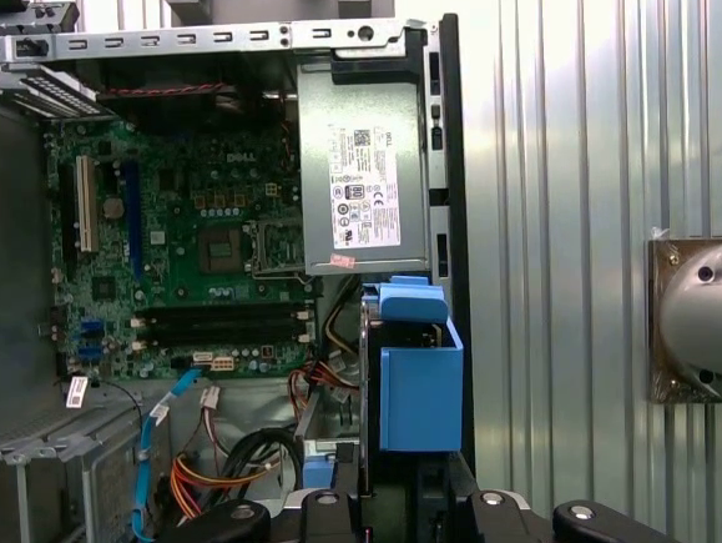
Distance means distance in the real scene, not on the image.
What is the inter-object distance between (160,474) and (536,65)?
51.7 cm

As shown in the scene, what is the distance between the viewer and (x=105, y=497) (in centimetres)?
35.3

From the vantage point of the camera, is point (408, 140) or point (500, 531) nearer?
point (500, 531)

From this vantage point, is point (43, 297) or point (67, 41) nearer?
point (67, 41)

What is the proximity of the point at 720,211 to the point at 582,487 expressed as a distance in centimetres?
30.1

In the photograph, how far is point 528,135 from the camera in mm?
470

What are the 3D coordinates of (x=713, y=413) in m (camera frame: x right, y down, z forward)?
(0.348, 0.140, 0.472)

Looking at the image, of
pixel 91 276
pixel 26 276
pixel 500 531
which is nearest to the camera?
pixel 500 531

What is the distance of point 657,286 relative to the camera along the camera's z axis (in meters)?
0.46

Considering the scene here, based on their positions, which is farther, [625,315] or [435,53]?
[625,315]

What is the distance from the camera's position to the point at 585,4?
0.47m

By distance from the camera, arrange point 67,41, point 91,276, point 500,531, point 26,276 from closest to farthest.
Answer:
point 500,531 < point 67,41 < point 26,276 < point 91,276

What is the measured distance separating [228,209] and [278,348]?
5.32 inches

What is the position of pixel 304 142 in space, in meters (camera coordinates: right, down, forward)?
(-0.035, -0.081, 0.314)

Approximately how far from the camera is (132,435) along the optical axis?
399 millimetres

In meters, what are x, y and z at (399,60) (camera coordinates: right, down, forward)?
(0.024, -0.130, 0.304)

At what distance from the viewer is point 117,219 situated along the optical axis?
0.46m

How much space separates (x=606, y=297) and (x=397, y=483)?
415mm

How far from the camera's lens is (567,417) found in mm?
475

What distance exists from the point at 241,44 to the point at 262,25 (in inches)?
0.68

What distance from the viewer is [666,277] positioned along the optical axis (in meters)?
0.46

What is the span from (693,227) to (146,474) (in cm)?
54.4

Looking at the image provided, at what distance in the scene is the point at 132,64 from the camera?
0.30 m
